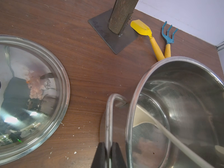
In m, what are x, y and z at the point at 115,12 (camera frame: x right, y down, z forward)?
(0.009, -0.210, 0.306)

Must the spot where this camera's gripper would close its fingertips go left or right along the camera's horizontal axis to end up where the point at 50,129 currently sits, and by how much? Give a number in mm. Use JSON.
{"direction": "left", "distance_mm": 141}

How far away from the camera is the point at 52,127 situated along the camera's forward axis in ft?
0.699

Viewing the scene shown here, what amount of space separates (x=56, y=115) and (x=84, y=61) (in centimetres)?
17.1

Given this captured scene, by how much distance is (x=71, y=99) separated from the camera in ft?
0.830

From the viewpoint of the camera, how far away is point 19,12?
27.6 centimetres

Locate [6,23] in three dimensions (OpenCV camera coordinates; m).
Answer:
(-0.292, -0.156, 0.252)

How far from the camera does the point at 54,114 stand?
22.3 centimetres

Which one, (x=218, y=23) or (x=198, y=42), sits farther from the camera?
(x=198, y=42)

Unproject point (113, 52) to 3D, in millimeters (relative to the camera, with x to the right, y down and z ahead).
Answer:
(4, -110, 363)

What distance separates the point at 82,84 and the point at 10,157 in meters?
0.207

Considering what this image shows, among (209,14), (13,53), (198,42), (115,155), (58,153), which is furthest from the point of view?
(198,42)

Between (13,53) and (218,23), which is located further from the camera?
(218,23)

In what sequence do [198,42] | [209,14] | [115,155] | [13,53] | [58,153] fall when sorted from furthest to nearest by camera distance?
[198,42] > [209,14] > [13,53] > [58,153] > [115,155]

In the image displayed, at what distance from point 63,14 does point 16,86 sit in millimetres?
270

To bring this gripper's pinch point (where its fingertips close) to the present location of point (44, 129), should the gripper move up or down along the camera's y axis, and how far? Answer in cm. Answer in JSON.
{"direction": "down", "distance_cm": 4.5}

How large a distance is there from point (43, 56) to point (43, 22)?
0.123 meters

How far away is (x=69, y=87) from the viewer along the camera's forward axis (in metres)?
0.255

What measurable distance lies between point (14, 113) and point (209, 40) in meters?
1.000

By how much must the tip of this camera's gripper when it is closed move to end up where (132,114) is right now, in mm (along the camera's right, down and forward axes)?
(28, -21, 16)

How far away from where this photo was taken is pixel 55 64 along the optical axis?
259mm

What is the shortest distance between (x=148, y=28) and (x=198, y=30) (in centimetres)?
39.1

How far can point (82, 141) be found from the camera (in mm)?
231

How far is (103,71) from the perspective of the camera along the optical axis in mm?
322

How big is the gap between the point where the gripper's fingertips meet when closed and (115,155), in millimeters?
23

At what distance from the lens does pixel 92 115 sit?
0.857 feet

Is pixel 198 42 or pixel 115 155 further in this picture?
pixel 198 42
